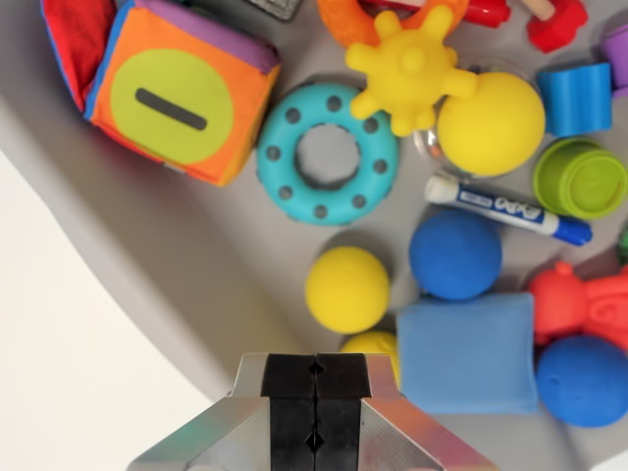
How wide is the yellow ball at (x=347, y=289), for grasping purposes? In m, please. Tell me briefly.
Around 0.055 meters across.
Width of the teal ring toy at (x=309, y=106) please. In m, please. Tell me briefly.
roughly 0.088 meters
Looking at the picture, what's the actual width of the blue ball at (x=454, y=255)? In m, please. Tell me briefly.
About 0.055 meters across.
